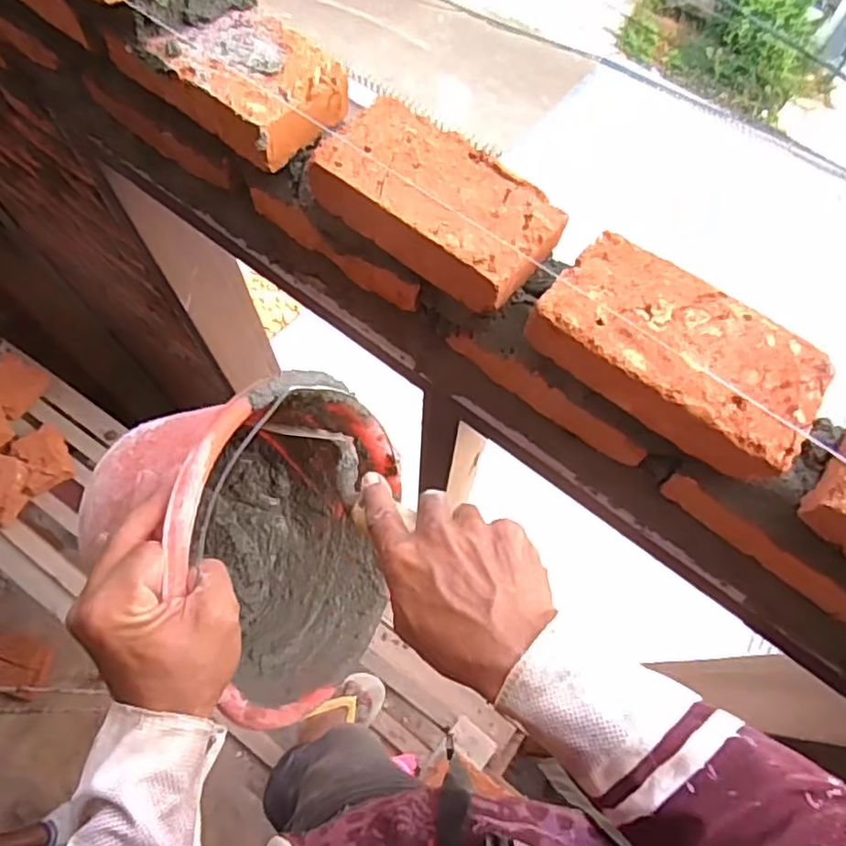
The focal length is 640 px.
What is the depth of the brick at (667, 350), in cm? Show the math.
Endpoints: (553, 282), (806, 433)
True size ≈ 21.2 cm
Size in the image = √((806 − 553)² + (433 − 282)²) = 295 px
Distance = focal length × true size / size in the image = 640 × 21.2 / 295 = 46.0 cm
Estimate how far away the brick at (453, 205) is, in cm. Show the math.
Endpoints: (325, 137), (527, 279)
True size ≈ 19.7 cm
Size in the image = √((527 − 325)² + (279 − 137)²) = 247 px
Distance = focal length × true size / size in the image = 640 × 19.7 / 247 = 51.0 cm
